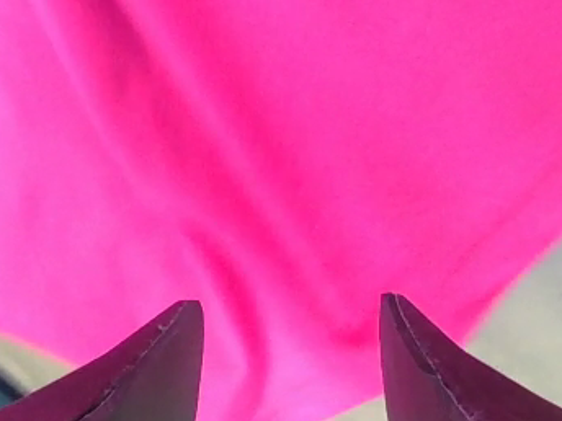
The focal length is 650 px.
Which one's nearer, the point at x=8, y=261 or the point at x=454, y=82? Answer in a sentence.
Of the two, the point at x=8, y=261 and the point at x=454, y=82, the one nearest the camera is the point at x=454, y=82.

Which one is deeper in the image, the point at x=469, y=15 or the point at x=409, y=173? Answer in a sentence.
Of the point at x=409, y=173 and the point at x=469, y=15, the one farther from the camera is the point at x=409, y=173.

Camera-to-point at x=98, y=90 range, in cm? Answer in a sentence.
Relative to the camera, the point at x=98, y=90 sits at a depth of 21.3cm.

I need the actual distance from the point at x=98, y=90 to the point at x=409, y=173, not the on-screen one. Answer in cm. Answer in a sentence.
As the crow flies, the point at x=98, y=90 to the point at x=409, y=173 is 10.4cm.

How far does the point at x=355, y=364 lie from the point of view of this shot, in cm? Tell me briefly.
Measured from the camera, the point at x=355, y=364 is 25.2cm away.

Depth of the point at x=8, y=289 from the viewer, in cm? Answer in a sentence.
By my estimate, the point at x=8, y=289 is 27.6cm from the camera.

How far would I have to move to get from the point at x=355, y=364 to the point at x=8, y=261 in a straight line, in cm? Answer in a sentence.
The actual distance between the point at x=355, y=364 and the point at x=8, y=261 is close to 14.6cm.

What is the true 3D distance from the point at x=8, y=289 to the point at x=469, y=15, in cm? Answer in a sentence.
distance from the point at x=8, y=289 to the point at x=469, y=15 is roughly 21.3cm

